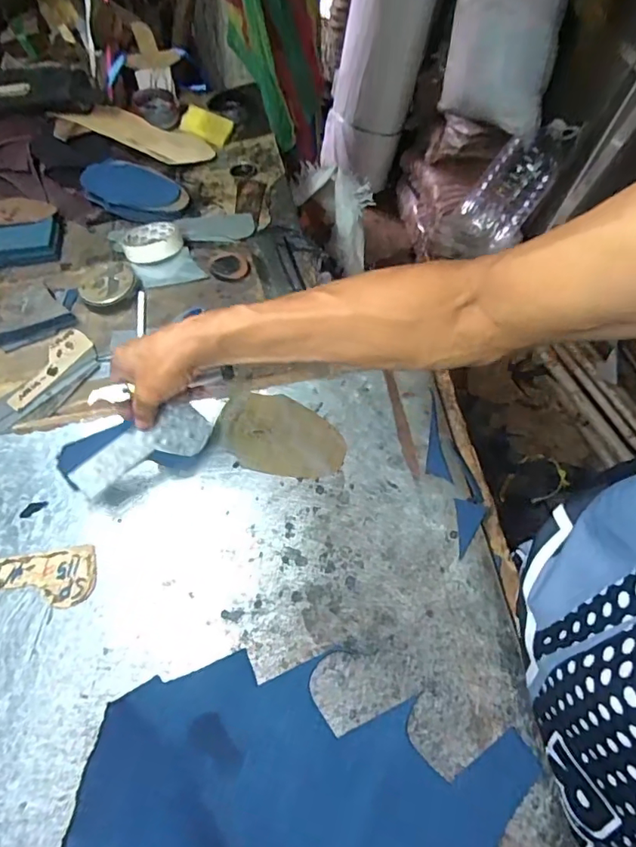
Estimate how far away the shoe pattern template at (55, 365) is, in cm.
65.0
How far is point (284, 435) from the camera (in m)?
0.556
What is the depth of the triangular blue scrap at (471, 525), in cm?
49.5
